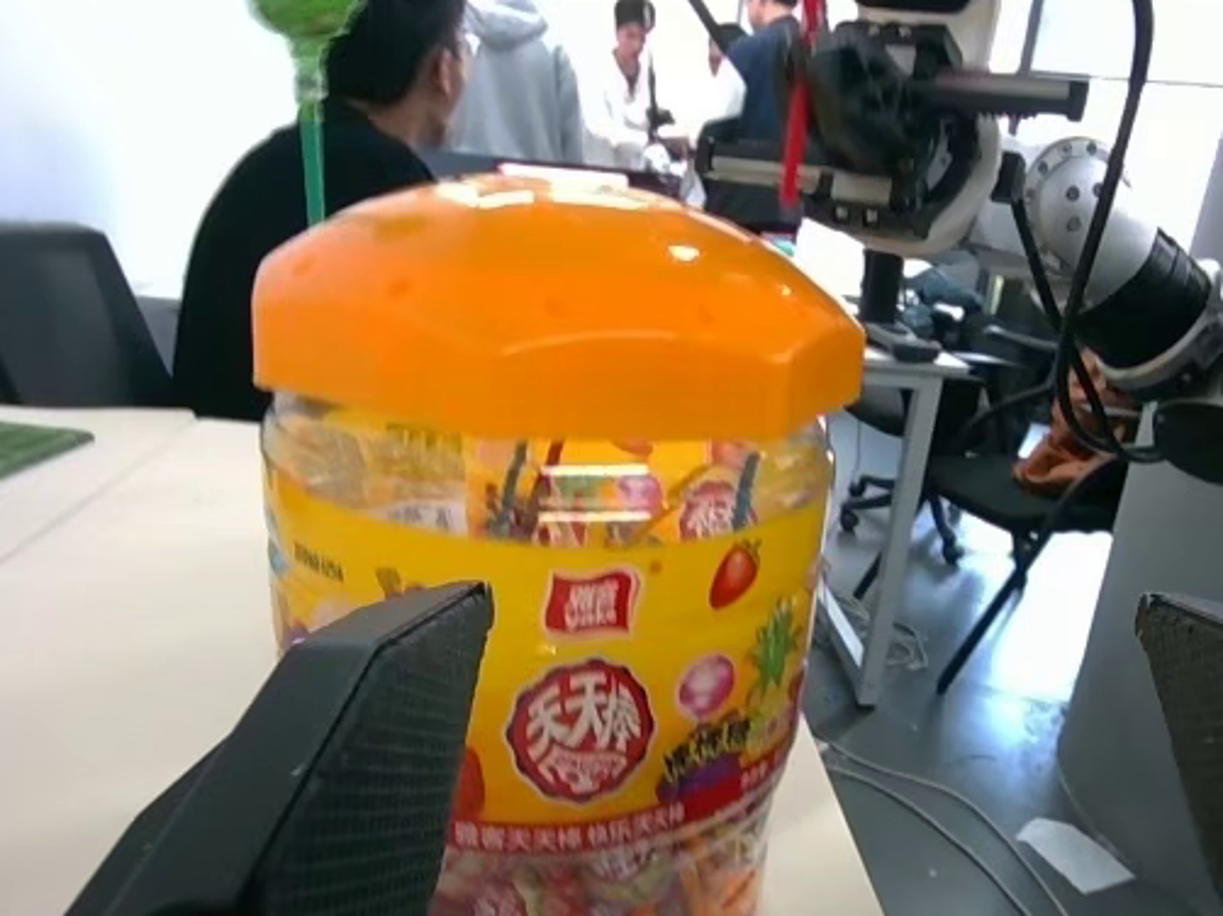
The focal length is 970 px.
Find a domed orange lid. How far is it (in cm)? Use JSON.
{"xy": [500, 305], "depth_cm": 16.8}
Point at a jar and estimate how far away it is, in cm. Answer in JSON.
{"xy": [554, 388], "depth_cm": 16.7}
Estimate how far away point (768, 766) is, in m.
0.222
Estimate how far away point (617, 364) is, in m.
0.170
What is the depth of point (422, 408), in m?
0.168
